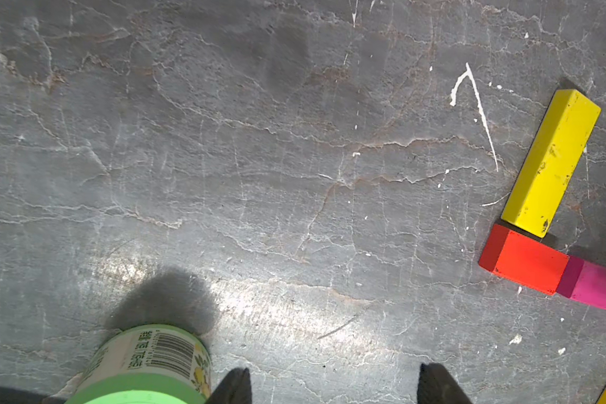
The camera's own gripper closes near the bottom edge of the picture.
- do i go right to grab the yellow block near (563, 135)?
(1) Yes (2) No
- (1) Yes
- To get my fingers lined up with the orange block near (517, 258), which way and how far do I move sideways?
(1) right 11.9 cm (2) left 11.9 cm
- (1) right 11.9 cm
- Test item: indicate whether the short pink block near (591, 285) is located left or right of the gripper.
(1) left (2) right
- (2) right
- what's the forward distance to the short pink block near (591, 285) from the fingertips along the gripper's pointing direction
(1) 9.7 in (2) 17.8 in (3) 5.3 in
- (3) 5.3 in
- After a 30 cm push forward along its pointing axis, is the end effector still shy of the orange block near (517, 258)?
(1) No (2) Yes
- (1) No
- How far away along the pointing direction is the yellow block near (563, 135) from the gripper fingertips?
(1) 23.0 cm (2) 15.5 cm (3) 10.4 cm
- (2) 15.5 cm
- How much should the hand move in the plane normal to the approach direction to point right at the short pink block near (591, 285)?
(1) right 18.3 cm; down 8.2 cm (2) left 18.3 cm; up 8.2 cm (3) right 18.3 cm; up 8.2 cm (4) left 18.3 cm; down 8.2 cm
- (1) right 18.3 cm; down 8.2 cm
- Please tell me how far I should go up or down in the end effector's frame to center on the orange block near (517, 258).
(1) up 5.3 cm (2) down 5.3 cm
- (2) down 5.3 cm
